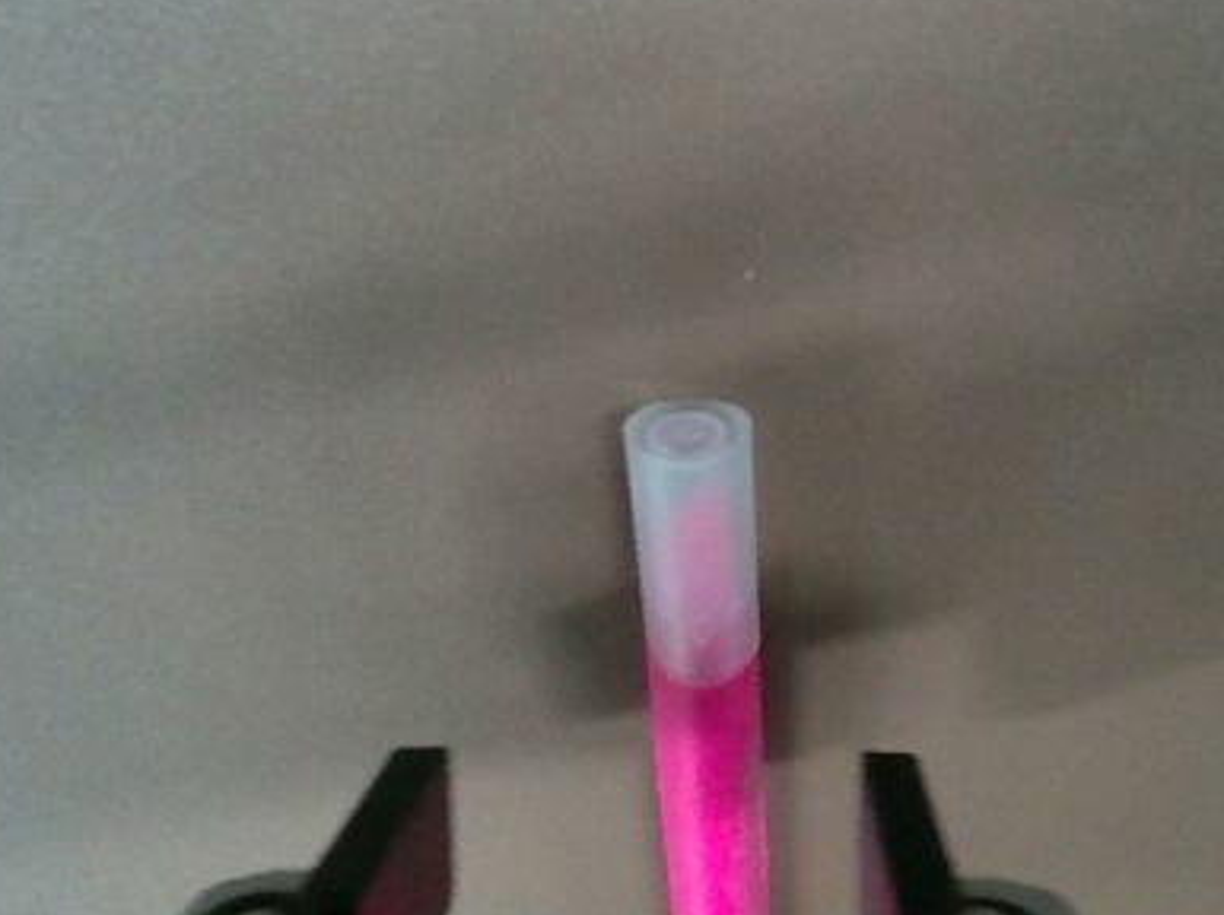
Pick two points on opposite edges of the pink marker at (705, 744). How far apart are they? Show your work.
Real span ≈ 1.6 cm
Edge pixels: (652, 747), (763, 741)
Apparent span = √((763 − 652)² + (747 − 741)²) = 111 px
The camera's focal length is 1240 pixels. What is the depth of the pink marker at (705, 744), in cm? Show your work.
Depth = focal length × real span ÷ apparent span = 1240 × 1.6 ÷ 111 = 17.9 cm
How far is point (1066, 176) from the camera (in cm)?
14.0
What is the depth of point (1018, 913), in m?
0.116
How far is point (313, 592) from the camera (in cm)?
17.5
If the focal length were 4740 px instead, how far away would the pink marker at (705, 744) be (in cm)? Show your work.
Depth = focal length × real span ÷ apparent span = 4740 × 1.6 ÷ 111 = 68.3 cm
